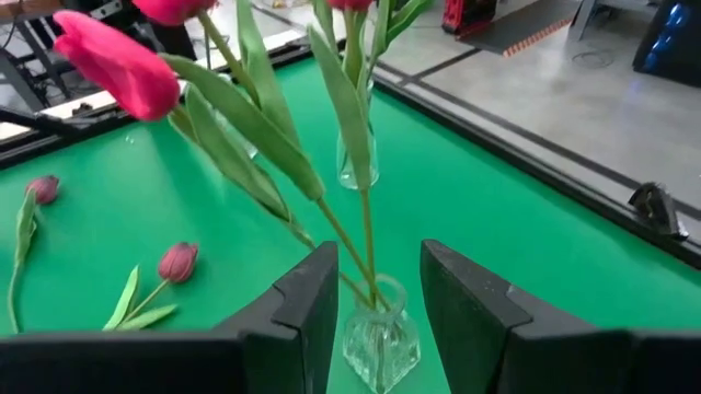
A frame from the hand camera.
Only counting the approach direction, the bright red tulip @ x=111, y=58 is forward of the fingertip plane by 1.7 in.
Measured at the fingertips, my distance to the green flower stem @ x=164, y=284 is 14.7 in.
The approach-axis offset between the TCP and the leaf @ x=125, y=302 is 8.3 in.
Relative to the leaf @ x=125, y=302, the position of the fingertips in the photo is higher.
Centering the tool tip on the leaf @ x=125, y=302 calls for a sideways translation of 9.7 in left.
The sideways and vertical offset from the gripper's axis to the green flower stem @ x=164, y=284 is 8.6 in left and 7.1 in down.
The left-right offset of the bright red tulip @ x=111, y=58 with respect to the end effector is 3.9 in left.
